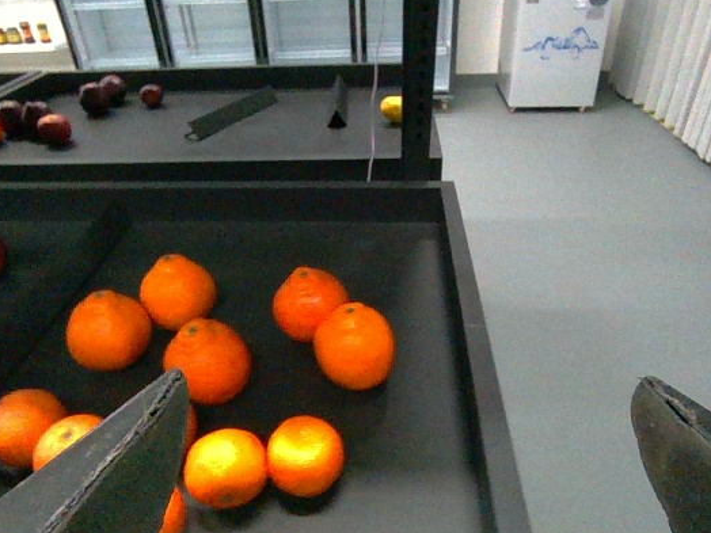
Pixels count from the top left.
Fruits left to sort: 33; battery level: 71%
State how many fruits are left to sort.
There are 33 fruits left to sort.
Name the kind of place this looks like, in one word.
Shop
Tell me which of point (78, 341) and the black post seen at (419, 61) sits nearer to the lens.
point (78, 341)
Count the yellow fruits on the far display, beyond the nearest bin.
There is one yellow fruit on the far display.
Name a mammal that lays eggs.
The platypus is a mammal that lays eggs.
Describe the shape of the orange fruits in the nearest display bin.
Round, like balls
